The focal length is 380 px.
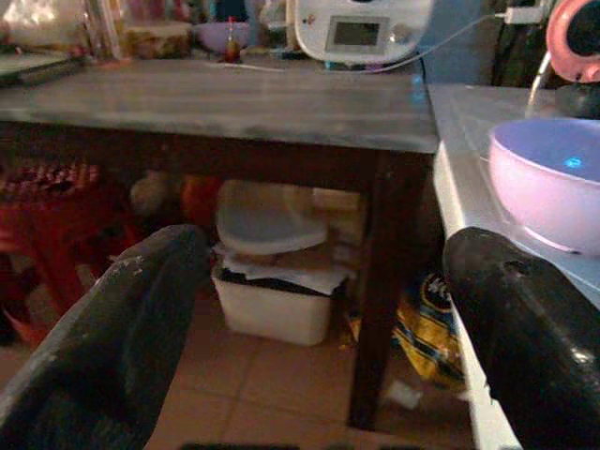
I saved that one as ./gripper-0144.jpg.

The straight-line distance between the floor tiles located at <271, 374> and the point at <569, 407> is 963mm.
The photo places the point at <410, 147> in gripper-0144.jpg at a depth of 452mm.
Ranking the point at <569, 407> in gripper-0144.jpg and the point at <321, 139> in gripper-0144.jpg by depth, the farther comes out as the point at <321, 139> in gripper-0144.jpg.
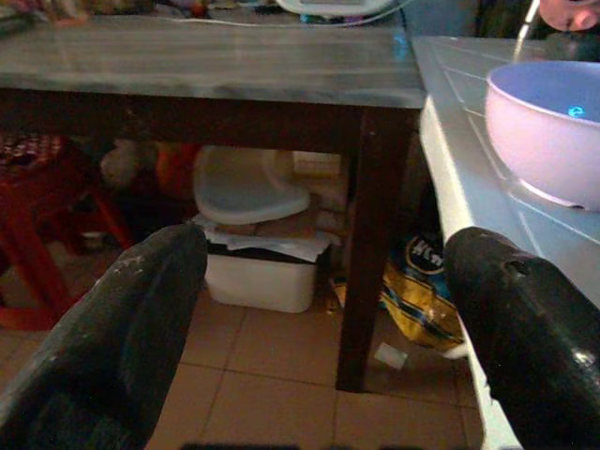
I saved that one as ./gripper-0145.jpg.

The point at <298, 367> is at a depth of 896mm.
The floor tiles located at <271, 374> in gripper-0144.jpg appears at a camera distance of 945mm.
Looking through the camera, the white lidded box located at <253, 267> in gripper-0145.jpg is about 899mm away.
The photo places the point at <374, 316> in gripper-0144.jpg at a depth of 644mm.
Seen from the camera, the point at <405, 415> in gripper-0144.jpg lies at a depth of 866mm.
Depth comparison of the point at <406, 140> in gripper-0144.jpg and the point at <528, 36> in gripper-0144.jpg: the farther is the point at <528, 36> in gripper-0144.jpg.
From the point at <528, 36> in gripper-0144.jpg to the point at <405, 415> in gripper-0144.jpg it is 836mm.
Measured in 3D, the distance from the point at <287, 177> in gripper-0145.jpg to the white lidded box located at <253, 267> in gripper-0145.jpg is 242mm.
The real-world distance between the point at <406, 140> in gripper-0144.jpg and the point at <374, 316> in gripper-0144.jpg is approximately 322mm.
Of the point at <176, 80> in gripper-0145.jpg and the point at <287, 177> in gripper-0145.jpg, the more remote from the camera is the point at <287, 177> in gripper-0145.jpg.
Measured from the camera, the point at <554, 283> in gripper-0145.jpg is 69mm away.
